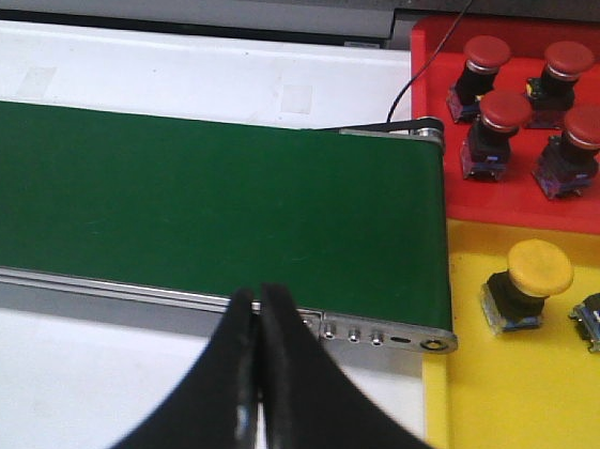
Q1. Which way must you shift to be aligned with the yellow button @ (541, 272): left or right?
A1. Right

Q2. Tell the distance of the fingers tips to the red button @ (487, 51). (Unit: centimeters)
A2. 40.6 cm

Q3. To aim at the yellow tray @ (516, 391), where should the TCP go, across and up or down? (Unit: centimeters)
A3. 16.9 cm to the right and 18.2 cm down

Q4. does the tool need to go right to center on the red tray @ (512, 201)
A4. Yes

Q5. The red tray @ (512, 201) is how far from the camera? (Unit: centimeters)
A5. 44.2 cm

Q6. Approach-axis distance from fingertips to the yellow tray @ (516, 391), please. (Unit: centimeters)
A6. 18.5 cm

